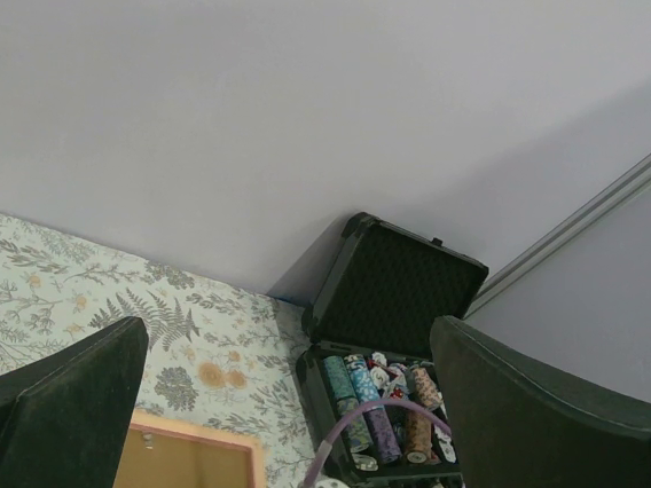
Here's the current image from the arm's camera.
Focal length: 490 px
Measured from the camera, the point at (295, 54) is 56.0 centimeters away.
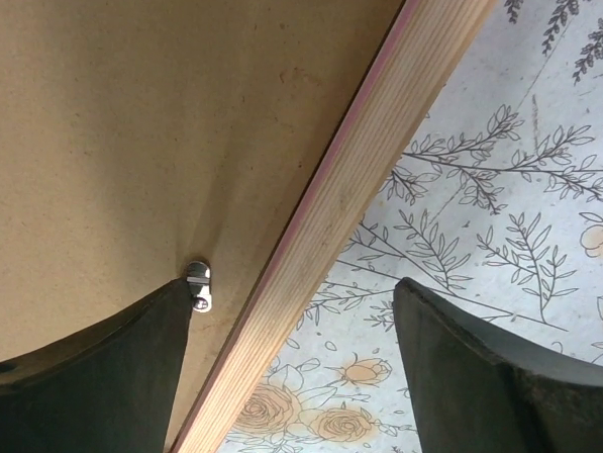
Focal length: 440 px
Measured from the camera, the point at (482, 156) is 13.2 centimeters away.
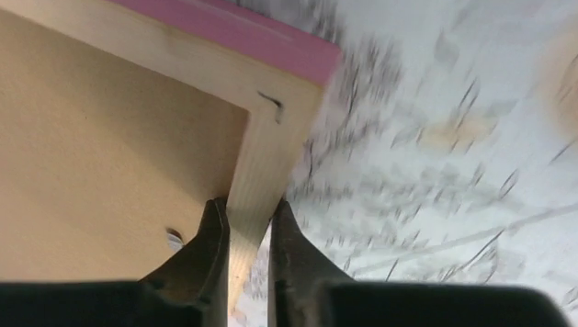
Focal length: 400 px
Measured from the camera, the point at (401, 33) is 9.6 centimeters away.
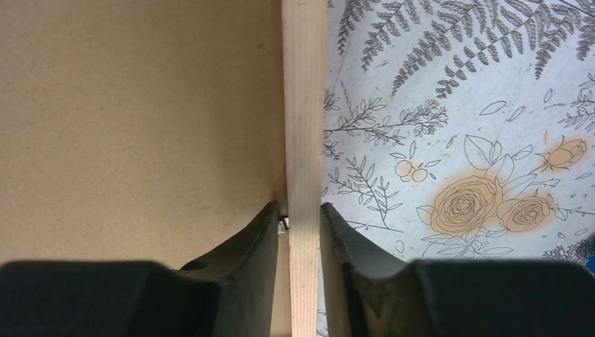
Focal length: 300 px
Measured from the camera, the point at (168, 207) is 15.3 centimeters away.
